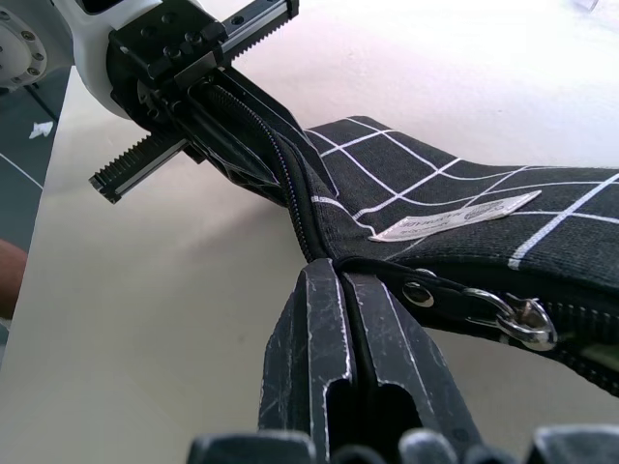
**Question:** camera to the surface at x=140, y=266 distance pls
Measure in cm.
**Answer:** About 21.4 centimeters.

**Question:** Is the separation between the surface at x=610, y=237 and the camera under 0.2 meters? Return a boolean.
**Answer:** True

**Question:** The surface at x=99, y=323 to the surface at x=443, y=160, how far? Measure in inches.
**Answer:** About 7.7 inches.

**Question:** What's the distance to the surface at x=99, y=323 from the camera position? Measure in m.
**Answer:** About 0.199 meters.

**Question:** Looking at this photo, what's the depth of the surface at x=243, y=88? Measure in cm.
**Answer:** About 15.6 centimeters.

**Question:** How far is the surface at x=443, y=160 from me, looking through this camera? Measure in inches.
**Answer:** About 7.4 inches.

